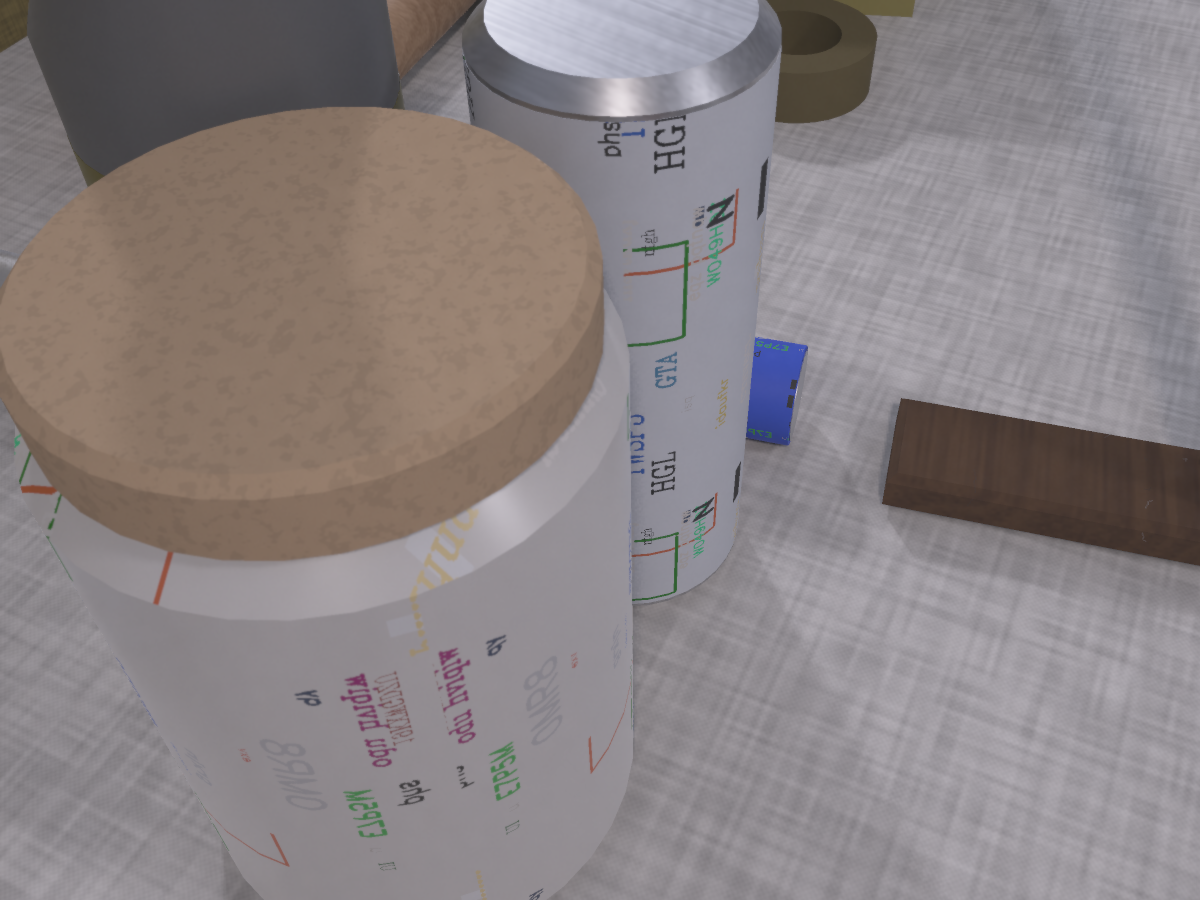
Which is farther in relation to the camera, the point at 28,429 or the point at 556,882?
the point at 556,882

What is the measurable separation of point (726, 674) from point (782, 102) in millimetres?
226

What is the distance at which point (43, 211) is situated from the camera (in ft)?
1.28

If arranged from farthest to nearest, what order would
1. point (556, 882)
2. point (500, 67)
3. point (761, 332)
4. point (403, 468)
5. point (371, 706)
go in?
1. point (761, 332)
2. point (556, 882)
3. point (500, 67)
4. point (371, 706)
5. point (403, 468)

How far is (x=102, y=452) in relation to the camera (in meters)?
0.13

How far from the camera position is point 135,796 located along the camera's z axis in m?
0.25

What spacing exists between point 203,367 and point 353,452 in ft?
0.08

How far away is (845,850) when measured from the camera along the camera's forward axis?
0.772 feet

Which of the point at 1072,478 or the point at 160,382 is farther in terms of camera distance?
the point at 1072,478

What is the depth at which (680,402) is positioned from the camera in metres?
0.23

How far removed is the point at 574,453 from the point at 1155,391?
0.738 ft

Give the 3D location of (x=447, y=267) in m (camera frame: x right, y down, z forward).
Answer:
(-0.020, -0.024, 0.155)

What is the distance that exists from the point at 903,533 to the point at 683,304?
110 mm

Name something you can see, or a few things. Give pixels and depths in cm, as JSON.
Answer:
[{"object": "jar", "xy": [346, 492], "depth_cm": 13.3}]

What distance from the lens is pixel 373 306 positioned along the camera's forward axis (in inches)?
5.92

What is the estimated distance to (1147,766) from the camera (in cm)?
24.6

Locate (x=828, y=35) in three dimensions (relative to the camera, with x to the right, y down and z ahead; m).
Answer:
(0.082, -0.150, 0.430)

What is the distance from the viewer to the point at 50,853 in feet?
0.79
